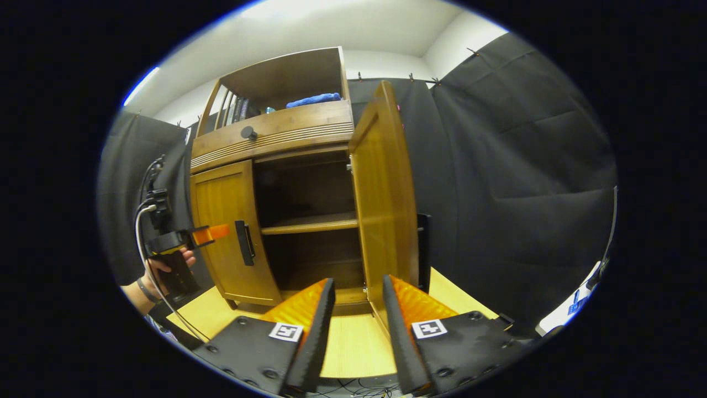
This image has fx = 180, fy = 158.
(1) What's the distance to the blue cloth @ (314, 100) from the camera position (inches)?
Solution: Around 17.5 inches.
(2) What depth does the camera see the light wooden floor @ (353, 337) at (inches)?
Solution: Around 15.3 inches.
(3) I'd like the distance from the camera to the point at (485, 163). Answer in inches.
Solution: Around 29.8 inches.
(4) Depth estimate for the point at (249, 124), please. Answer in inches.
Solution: Around 16.4 inches.
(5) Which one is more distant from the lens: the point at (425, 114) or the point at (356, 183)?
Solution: The point at (425, 114).
